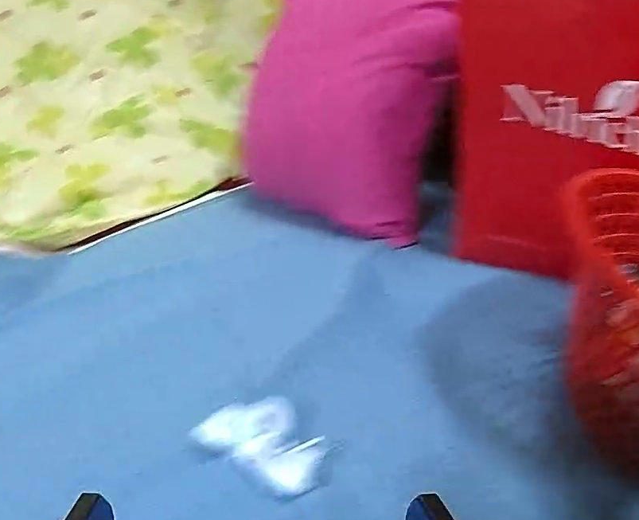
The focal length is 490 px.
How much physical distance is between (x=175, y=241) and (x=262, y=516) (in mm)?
473

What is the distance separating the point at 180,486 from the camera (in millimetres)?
287

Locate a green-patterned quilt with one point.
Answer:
[67,19]

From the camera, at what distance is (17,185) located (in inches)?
30.71

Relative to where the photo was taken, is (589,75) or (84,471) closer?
(84,471)

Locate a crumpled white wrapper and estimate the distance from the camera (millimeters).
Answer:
(263, 445), 283 millimeters

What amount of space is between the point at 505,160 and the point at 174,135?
68.7 centimetres

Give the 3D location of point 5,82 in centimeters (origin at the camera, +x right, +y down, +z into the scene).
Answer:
(-61.3, -40.8, 81.5)

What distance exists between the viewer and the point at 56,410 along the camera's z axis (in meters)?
0.371

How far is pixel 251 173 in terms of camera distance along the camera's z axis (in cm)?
74.1

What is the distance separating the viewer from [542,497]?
252mm

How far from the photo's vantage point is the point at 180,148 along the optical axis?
91.8 cm

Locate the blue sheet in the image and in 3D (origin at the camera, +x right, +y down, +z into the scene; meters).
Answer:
[114, 353], at (-0.196, 0.086, 0.434)

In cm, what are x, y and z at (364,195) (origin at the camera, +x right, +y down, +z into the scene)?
(5.1, -7.5, 55.8)

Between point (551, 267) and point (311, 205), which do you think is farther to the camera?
point (311, 205)

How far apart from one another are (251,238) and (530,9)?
433mm

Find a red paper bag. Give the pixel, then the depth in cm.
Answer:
(624,99), 32.6 cm

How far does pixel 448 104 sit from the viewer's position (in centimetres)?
54.0

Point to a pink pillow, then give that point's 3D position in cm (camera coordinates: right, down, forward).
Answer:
[353,99], at (4.2, -18.3, 53.4)

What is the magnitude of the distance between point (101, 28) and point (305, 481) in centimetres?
99.1

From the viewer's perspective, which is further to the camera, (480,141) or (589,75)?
(480,141)

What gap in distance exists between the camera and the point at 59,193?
2.644ft
